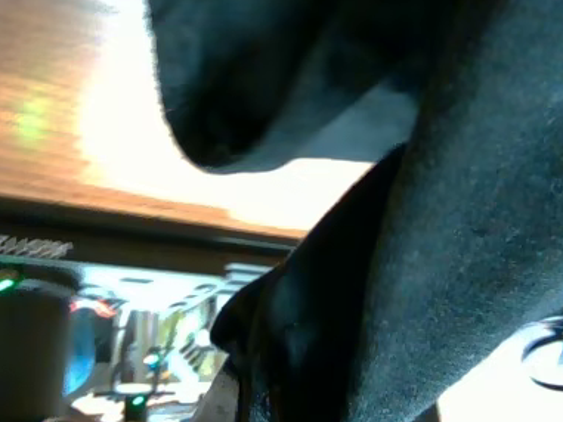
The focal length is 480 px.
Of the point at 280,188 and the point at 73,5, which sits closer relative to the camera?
the point at 73,5

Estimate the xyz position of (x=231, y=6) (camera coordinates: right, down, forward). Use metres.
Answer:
(-0.012, -0.050, 0.116)

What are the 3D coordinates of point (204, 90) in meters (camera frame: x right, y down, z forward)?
(-0.022, -0.035, 0.138)

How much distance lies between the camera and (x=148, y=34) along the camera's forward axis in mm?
125

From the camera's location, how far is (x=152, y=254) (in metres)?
0.217

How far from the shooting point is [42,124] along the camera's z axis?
15.7 centimetres

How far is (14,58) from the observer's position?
12.9 cm

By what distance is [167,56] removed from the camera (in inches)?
4.98

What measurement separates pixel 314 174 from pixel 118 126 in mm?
82

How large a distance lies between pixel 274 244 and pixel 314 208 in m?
0.040

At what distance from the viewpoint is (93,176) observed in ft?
0.626

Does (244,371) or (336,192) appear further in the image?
(336,192)

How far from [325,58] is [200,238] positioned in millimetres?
143

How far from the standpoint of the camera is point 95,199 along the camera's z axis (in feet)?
0.689

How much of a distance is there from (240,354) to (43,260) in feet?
0.435

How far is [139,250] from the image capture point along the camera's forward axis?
0.702ft

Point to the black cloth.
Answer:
[556, 135]
